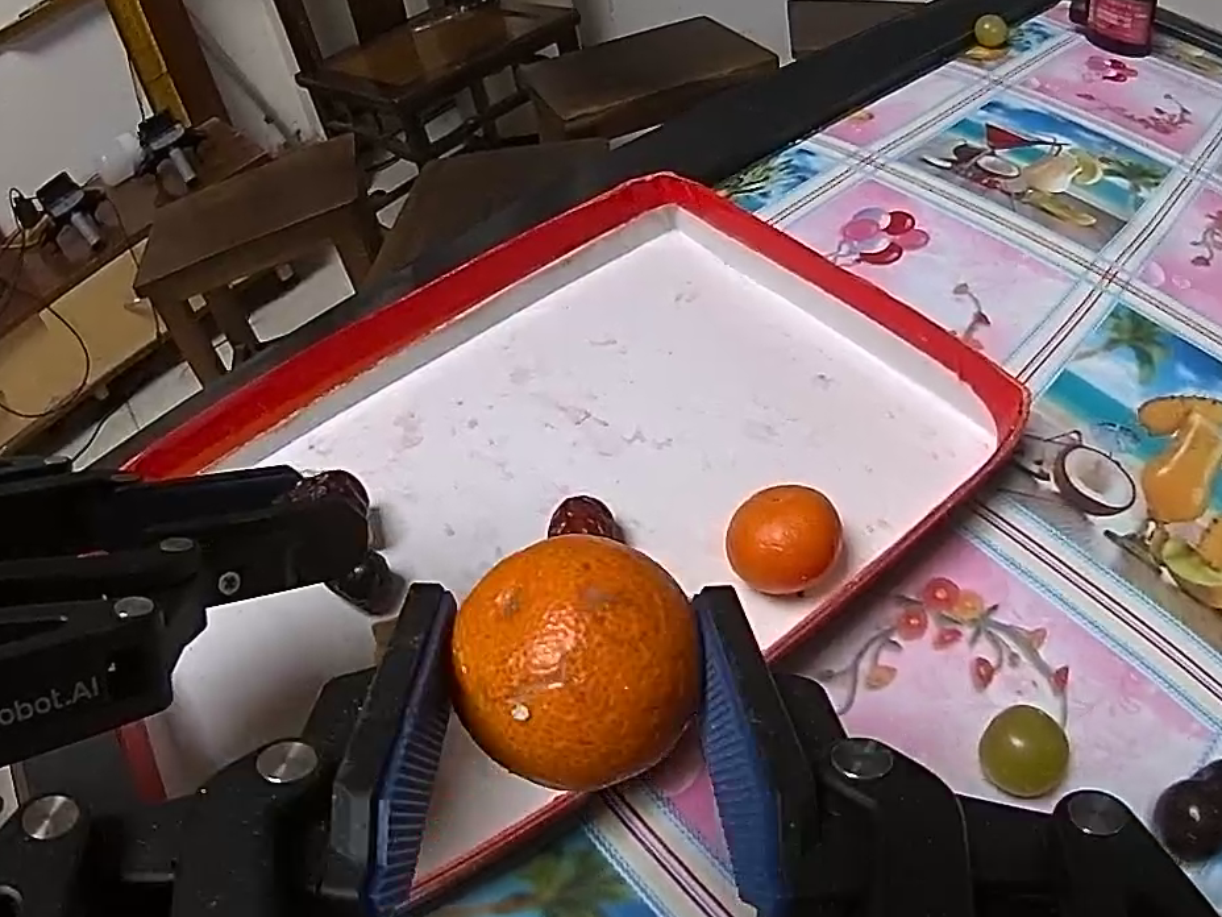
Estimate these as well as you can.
Question: Grasp planning: width of the large orange? (in centimetres) Just the number.
Answer: 3.5

Question: Tell which is farther away: the dark plum-like fruit or the large orange.
Answer: dark plum-like fruit

Question: How far is it from the green grape at x=1023, y=749 over to the dark plum-like fruit at x=1201, y=808? (in centimetres) Just the number.
Answer: 5.7

